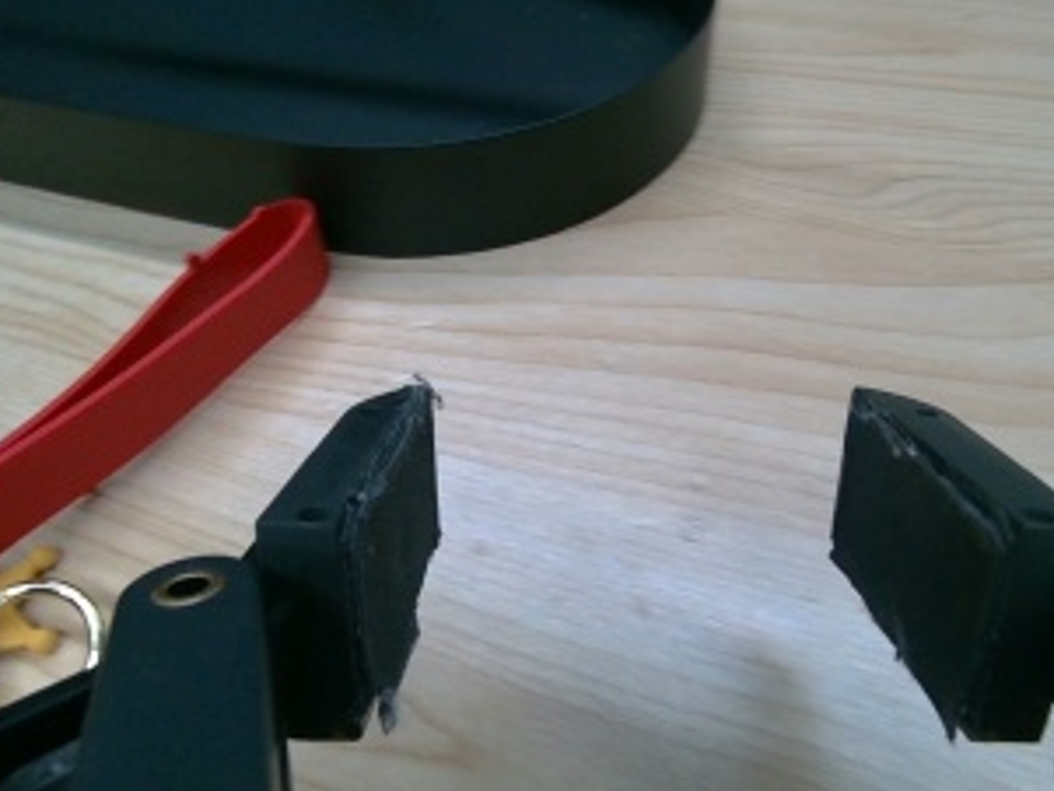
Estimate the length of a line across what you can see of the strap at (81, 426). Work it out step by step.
Actual size ~ 1.6 cm
Endpoints: (56, 396), (117, 468)
Size in pixels = sqrt((117 - 56)**2 + (468 - 396)**2) = 94 px
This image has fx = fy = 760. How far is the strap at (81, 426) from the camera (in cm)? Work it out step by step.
Distance = focal length * actual size / size in pixels = 760 * 1.6 / 94 = 12.9 cm
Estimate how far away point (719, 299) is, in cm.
16.8
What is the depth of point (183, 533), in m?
0.137
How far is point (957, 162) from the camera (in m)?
0.195
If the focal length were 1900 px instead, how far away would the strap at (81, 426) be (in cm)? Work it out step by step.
Distance = focal length * actual size / size in pixels = 1900 * 1.6 / 94 = 32.3 cm
